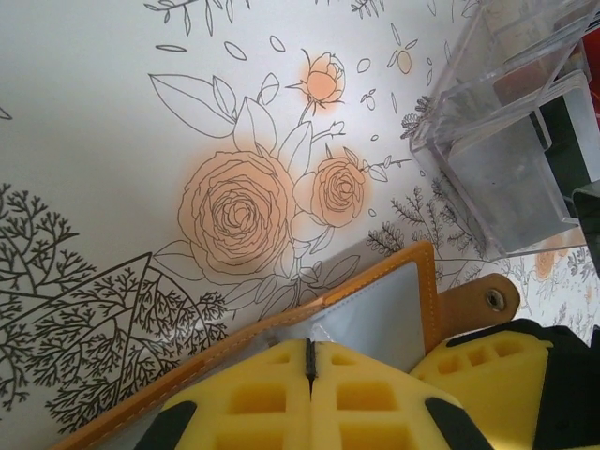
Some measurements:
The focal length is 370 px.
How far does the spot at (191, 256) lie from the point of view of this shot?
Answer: Approximately 10.3 centimeters
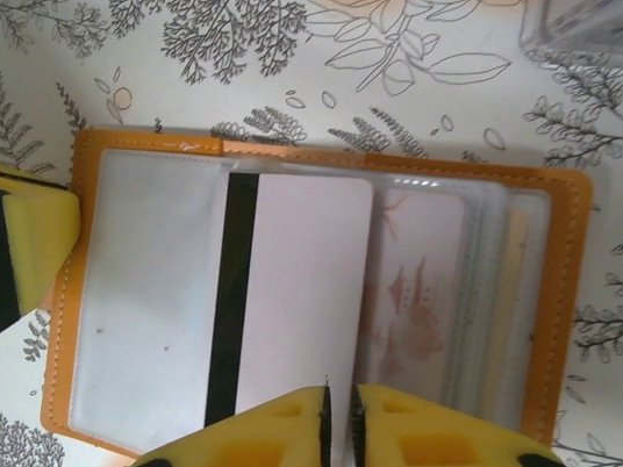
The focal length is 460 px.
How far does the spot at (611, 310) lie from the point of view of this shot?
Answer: Approximately 11.0 centimeters
